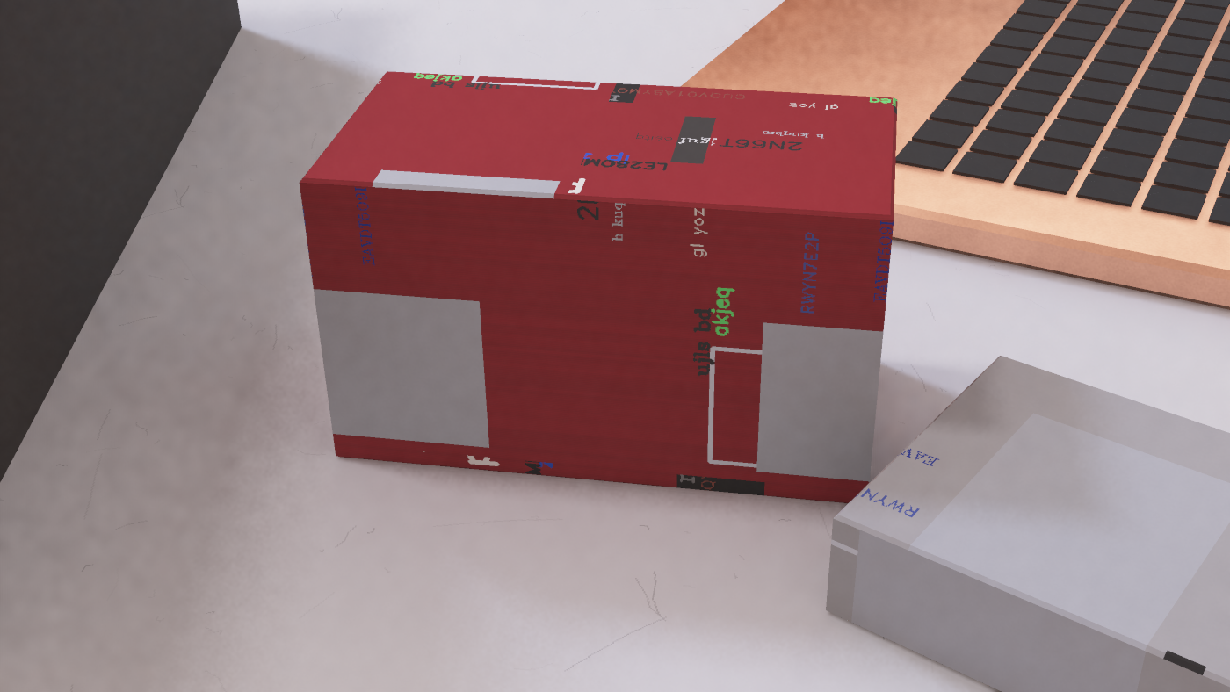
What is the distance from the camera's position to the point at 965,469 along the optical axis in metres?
0.320

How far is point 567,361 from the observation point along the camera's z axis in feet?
1.129

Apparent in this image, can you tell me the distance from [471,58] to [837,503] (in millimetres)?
304

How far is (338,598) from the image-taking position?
0.327 m

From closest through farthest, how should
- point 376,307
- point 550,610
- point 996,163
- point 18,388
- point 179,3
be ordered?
point 550,610, point 376,307, point 18,388, point 996,163, point 179,3

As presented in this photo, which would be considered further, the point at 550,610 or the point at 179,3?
the point at 179,3

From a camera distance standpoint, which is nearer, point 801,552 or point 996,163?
point 801,552

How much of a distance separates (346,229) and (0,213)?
0.095m

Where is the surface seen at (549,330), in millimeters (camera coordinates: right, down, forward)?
(-15, -3, 341)

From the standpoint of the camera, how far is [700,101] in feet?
1.198

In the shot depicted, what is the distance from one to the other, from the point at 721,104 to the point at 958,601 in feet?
0.436

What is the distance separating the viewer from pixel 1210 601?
28.4cm

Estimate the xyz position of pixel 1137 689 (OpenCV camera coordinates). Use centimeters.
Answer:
(9.5, 6.3, 27.9)

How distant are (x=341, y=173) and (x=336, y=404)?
59 millimetres

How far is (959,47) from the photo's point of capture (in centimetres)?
56.6

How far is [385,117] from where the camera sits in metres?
0.359

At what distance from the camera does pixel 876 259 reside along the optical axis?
31.8 cm
